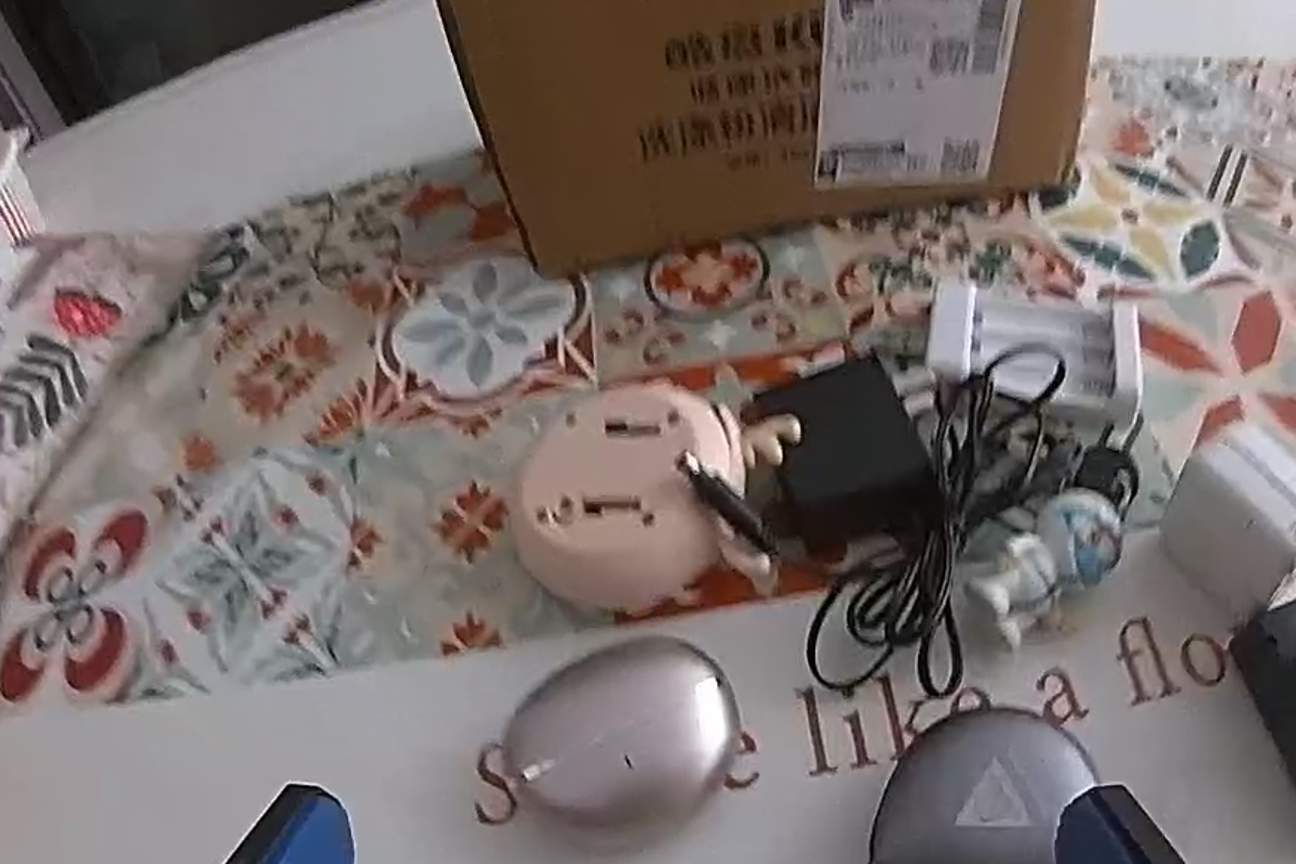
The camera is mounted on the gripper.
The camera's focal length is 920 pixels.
Which is narrower when measured in real life, the silver oval case @ 624,741 or the open brown cardboard box @ 775,20?
A. the silver oval case
B. the open brown cardboard box
-> A. the silver oval case
Move the small white-and-blue figurine, not the camera: which way, horizontally, gets it centred in the image?
A. right
B. left
-> B. left
To put the pink round toy where the small white-and-blue figurine is, should it go right or left in the photo?
A. left
B. right
-> B. right
With respect to the silver oval case @ 624,741, what is the relative position of the small white-and-blue figurine @ 1039,562 along the camera's left/right, up/down and forward/back axes?
A. 0.112 meters to the right; 0.044 meters down; 0.015 meters forward
B. 0.112 meters to the right; 0.044 meters up; 0.015 meters forward
C. 0.112 meters to the left; 0.044 meters up; 0.015 meters forward
D. 0.112 meters to the left; 0.044 meters down; 0.015 meters forward
-> B. 0.112 meters to the right; 0.044 meters up; 0.015 meters forward
What displacement of the pink round toy @ 616,495, in camera-frame left/right, up/down and forward/back, would make it coincide with the open brown cardboard box @ 775,20?
A. 0.050 meters to the right; 0.168 meters up; 0.023 meters forward
B. 0.050 meters to the left; 0.168 meters down; 0.023 meters forward
C. 0.050 meters to the right; 0.168 meters down; 0.023 meters forward
D. 0.050 meters to the left; 0.168 meters up; 0.023 meters forward
-> A. 0.050 meters to the right; 0.168 meters up; 0.023 meters forward
